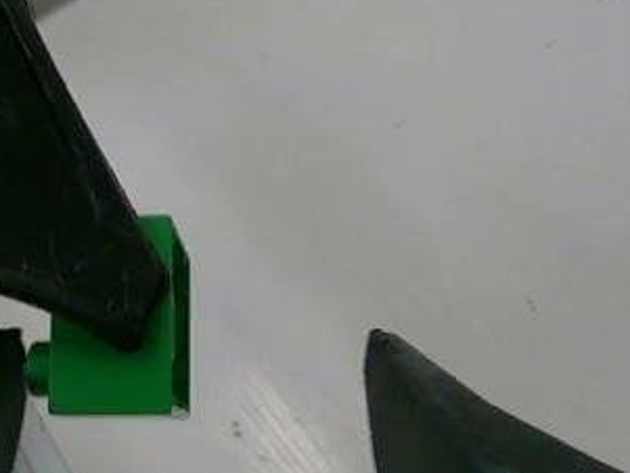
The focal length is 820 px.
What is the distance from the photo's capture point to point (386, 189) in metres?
0.480

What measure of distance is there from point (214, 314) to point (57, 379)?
12.82 inches

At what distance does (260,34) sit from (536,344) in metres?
0.295

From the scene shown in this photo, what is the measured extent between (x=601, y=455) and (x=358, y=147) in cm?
22.1

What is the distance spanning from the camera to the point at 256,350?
1.423 feet

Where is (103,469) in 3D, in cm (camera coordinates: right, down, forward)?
(-10.8, 12.0, 41.0)

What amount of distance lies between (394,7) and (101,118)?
0.214 meters

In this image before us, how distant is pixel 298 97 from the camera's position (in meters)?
0.536

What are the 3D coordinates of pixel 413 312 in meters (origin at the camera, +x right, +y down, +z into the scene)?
(0.049, 0.039, 0.431)

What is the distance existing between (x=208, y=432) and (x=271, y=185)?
0.157m

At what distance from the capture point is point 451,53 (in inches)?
21.00

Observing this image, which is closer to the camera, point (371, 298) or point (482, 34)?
point (371, 298)

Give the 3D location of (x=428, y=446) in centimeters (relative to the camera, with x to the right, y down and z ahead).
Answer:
(1.4, 2.6, 10.3)

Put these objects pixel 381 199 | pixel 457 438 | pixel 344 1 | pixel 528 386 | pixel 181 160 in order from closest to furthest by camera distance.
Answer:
pixel 457 438, pixel 528 386, pixel 381 199, pixel 181 160, pixel 344 1

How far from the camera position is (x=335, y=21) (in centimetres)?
57.0

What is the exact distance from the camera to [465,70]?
52.2 centimetres

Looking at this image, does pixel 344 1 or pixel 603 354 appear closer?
pixel 603 354

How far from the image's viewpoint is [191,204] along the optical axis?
500 millimetres

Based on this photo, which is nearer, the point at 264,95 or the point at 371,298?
the point at 371,298

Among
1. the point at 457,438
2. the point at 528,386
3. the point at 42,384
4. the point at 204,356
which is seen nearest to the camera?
the point at 457,438

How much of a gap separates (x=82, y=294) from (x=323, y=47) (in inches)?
18.07

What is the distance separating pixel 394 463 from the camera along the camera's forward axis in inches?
4.89

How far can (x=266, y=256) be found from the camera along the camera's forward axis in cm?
46.8
